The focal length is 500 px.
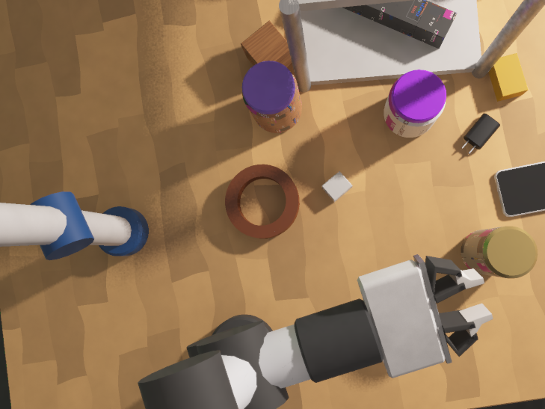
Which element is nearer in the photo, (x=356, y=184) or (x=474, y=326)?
(x=474, y=326)

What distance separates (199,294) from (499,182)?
48.9 cm

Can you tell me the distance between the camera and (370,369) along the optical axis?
75.0 cm

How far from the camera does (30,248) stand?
83.6cm

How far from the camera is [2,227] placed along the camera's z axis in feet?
1.62

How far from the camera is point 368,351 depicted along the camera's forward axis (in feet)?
1.65

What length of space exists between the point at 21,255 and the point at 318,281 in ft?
1.62

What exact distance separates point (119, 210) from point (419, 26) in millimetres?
533

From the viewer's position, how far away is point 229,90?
32.21 inches

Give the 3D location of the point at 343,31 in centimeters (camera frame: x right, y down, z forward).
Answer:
(11.2, -27.2, 78.6)

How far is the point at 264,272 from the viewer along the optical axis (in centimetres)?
78.4

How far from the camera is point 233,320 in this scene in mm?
748

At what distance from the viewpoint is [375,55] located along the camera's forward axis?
776 mm

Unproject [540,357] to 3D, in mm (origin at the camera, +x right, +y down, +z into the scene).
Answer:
(387, 222, 722)

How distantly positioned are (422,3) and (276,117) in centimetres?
27.7

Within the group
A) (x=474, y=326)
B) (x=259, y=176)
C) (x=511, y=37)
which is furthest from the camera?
(x=259, y=176)

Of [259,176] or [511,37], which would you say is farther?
[259,176]

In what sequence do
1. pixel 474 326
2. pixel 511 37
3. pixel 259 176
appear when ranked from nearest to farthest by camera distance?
pixel 474 326
pixel 511 37
pixel 259 176

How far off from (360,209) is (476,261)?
7.29 inches

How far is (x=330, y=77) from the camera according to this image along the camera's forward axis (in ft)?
2.56

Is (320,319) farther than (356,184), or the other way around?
(356,184)

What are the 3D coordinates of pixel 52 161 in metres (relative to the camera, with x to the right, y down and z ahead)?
(-0.371, -0.072, 0.846)

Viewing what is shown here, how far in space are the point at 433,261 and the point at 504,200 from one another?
0.967ft
